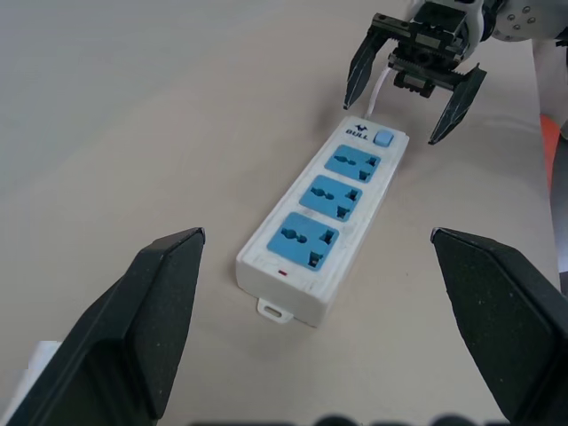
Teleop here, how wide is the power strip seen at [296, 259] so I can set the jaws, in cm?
Probably around 5.8 cm.

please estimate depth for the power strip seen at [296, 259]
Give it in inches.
Roughly 7.7 in.

